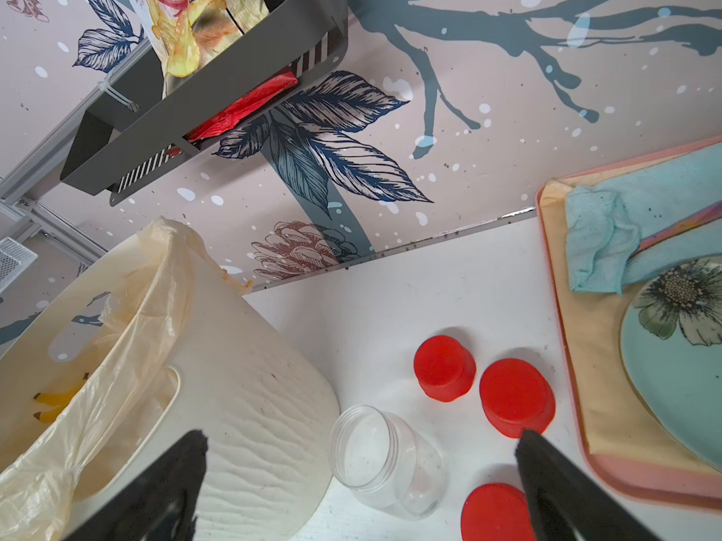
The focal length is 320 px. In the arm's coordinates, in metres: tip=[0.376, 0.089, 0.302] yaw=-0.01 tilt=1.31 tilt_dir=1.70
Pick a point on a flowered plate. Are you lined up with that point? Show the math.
Flowered plate: at (716, 333)
Spot straight below the gripper: below the image
Gap right in the image ~ 0.222 m
Gap up in the image ~ 0.136 m
Image right, in the arm's axes = (cos(yaw), sin(yaw)) = (cos(-0.01), sin(-0.01)) = (1.000, -0.010)
Image up, in the arm's axes = (-sin(yaw), cos(yaw)) = (0.010, 1.000)
Move = gap right * image right + gap up * image up = 0.222 * (1.000, -0.010) + 0.136 * (0.010, 1.000) = (0.223, 0.134) m
Target = tip + move = (0.376, 0.089) + (0.223, 0.134) = (0.599, 0.223) m
Distance to move = sqrt(0.223**2 + 0.134**2) = 0.260 m
Lined up (within 0.02 m)? 0.260 >= 0.02, so no
